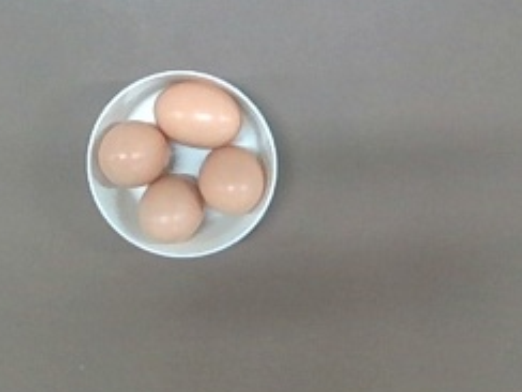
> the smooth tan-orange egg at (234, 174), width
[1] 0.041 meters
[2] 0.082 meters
[1]
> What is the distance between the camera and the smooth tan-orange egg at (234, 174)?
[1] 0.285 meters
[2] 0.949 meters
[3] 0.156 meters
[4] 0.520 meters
[4]
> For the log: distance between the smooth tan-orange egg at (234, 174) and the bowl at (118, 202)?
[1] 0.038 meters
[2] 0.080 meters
[2]
